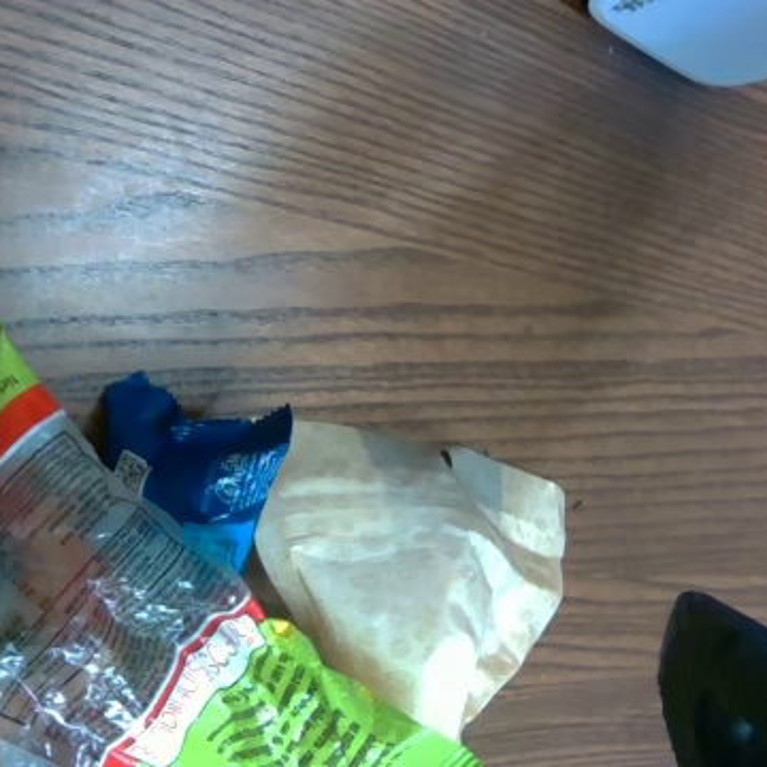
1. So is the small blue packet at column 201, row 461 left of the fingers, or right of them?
left
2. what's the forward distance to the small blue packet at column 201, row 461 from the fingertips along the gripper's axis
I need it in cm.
8.4
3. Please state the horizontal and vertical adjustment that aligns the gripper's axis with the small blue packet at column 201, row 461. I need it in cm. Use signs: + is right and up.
(-2.2, -2.6)
